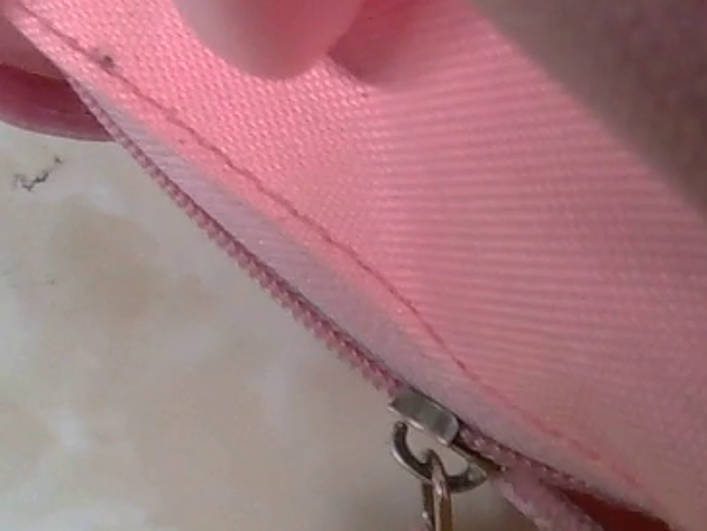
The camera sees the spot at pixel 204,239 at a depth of 11.9 centimetres.
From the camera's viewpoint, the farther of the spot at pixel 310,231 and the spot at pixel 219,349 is the spot at pixel 219,349.
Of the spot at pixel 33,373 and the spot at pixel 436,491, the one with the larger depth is the spot at pixel 33,373.
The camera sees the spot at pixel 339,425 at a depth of 10.4 centimetres.
